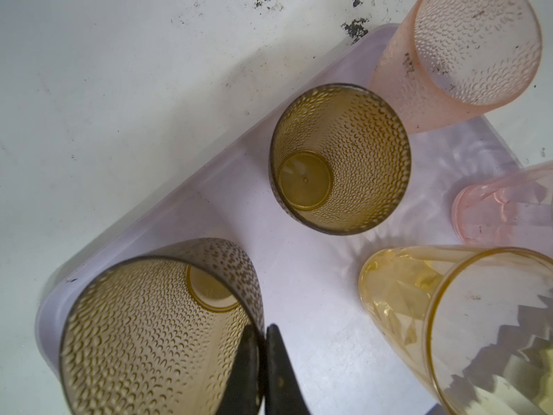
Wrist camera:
Give the depth of point (x=235, y=336) relative to the camera.

About 14.2 cm.

Which is further into the scene, point (x=419, y=374) or point (x=141, y=221)?

Probably point (x=141, y=221).

From the camera, how far is point (x=232, y=30)?

Depth: 19.8 cm.

Range to point (x=296, y=249)?

19.5 cm.

